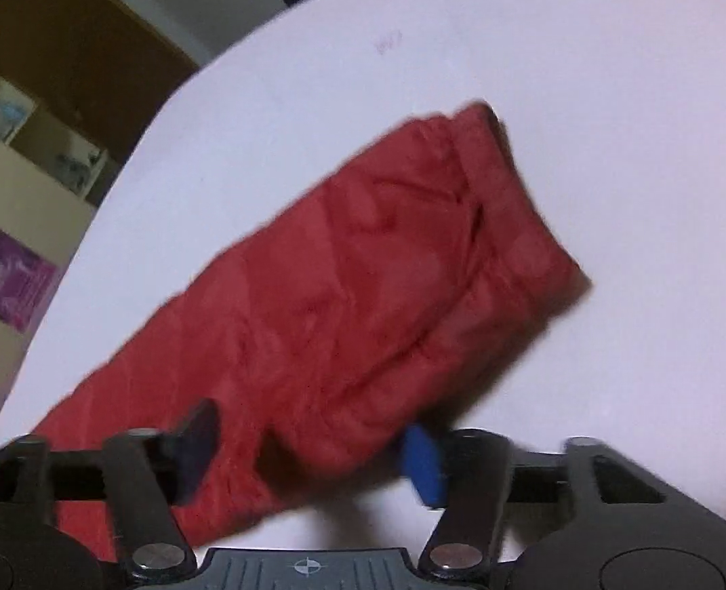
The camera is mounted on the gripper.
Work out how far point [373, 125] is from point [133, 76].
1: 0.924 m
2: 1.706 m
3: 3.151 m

3

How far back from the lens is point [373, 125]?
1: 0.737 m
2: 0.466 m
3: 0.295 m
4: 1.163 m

3

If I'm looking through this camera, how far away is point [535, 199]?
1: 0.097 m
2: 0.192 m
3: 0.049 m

2

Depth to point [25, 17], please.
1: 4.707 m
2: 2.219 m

2

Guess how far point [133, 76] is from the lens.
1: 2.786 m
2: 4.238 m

1

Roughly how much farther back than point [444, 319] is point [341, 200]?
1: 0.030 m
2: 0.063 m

2

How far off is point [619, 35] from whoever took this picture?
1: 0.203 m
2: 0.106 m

1

